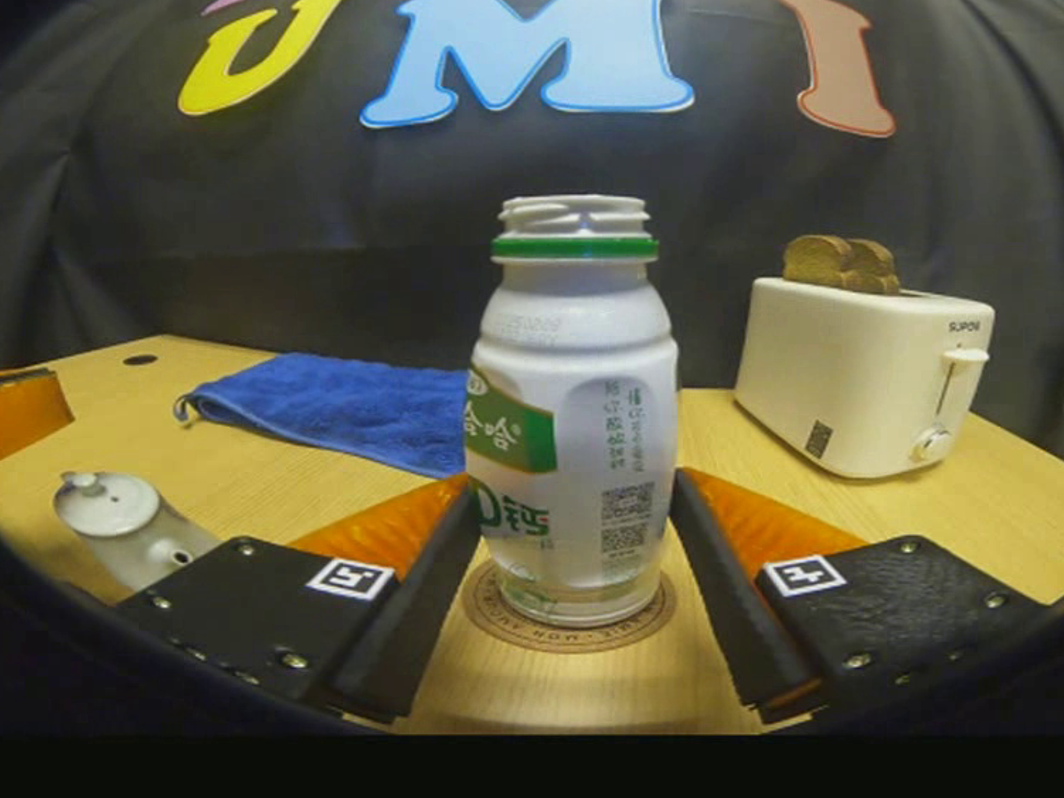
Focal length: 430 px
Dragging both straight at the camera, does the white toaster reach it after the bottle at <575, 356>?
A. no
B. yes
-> B
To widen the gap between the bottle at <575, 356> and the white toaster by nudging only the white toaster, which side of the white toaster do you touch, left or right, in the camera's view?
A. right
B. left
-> B
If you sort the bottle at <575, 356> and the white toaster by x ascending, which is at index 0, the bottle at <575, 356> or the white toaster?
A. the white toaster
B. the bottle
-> B
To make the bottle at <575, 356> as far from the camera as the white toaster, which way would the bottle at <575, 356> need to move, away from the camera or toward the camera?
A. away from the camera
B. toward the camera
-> A
